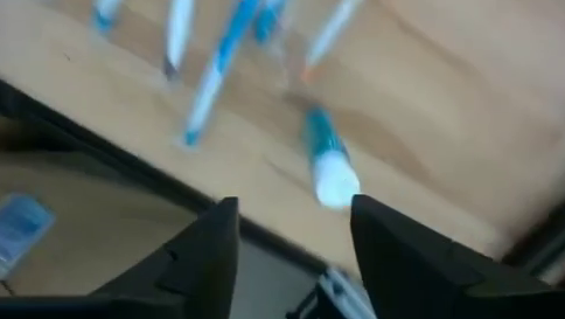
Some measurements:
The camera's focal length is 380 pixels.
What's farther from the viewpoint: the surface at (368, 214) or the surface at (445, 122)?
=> the surface at (445, 122)
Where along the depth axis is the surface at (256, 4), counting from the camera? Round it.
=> 0.24 meters
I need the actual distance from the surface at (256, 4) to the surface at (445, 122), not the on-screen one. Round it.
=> 0.15 meters
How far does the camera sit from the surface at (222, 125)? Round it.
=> 0.27 meters
